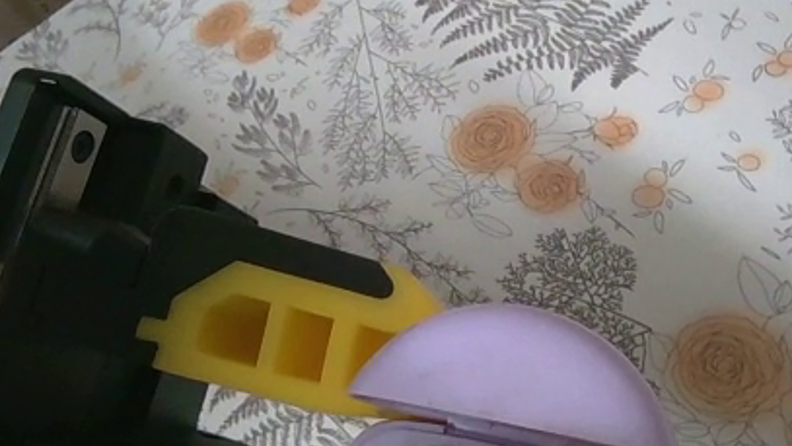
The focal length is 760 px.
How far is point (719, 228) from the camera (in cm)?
29.6
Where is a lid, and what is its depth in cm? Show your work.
Pixel: (514, 372)
Edge pixels: (391, 342), (662, 413)
Size in the image = √((662 - 391)² + (413 - 342)²) = 280 px
Real size ≈ 3.7 cm
Distance from the camera = focal length × real size / size in the image = 760 × 3.7 / 280 = 10.0 cm
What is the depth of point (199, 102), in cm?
44.3
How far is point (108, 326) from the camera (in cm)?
11.8
